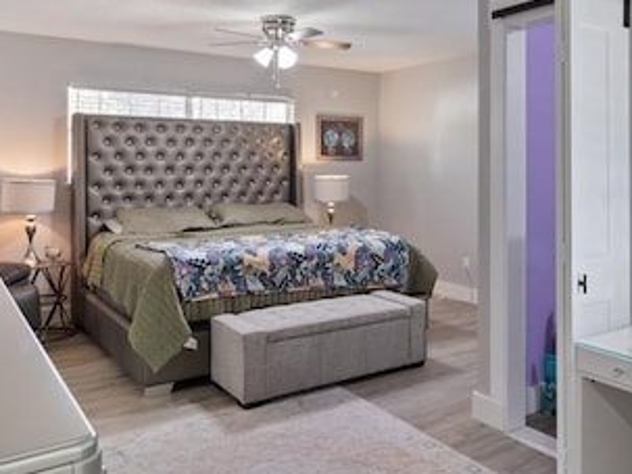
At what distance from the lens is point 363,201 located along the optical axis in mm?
7067

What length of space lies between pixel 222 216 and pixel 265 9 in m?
2.01

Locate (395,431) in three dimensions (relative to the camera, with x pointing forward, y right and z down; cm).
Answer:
(325, 41, 96)

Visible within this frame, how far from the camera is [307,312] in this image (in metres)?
3.97

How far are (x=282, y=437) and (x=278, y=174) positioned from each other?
341 centimetres

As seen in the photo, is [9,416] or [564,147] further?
[564,147]

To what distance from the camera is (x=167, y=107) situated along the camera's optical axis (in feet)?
19.5

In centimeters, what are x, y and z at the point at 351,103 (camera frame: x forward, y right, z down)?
(684, 41, -147)

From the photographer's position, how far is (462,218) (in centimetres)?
600

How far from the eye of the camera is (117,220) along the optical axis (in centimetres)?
541

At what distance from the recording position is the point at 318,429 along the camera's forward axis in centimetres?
334

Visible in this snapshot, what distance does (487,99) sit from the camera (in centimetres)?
309

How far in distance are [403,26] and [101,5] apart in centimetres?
205

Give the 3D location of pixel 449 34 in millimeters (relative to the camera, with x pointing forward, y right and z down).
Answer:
(4801, 1064, -1613)

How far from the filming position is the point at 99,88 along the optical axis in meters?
5.63

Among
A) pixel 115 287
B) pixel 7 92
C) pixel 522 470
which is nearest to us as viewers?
pixel 522 470

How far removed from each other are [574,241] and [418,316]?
1.96m

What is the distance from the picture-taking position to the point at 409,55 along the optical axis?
5841mm

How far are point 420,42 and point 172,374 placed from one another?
3.22m

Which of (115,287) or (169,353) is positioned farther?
(115,287)

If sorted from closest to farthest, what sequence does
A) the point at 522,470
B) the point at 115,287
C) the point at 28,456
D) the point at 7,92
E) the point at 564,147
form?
the point at 28,456, the point at 564,147, the point at 522,470, the point at 115,287, the point at 7,92

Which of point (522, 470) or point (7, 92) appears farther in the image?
point (7, 92)

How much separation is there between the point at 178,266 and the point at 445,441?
1833mm
